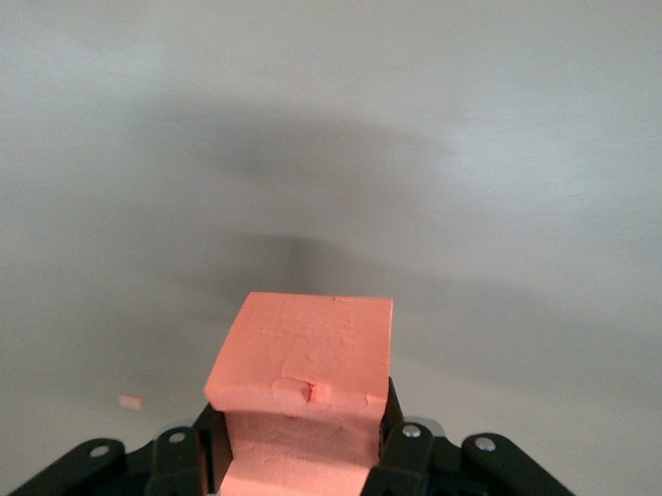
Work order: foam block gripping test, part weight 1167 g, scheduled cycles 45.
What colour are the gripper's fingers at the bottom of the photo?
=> The gripper's fingers are black.
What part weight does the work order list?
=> 1167 g
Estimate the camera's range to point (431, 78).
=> Approx. 9.8 inches.
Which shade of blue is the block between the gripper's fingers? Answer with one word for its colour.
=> Orange
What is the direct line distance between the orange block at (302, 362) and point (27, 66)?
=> Approx. 12.3 inches.
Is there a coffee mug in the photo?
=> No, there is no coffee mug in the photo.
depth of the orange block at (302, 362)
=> Approx. 5.1 inches.
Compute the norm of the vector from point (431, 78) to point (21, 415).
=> Approx. 17.7 inches.
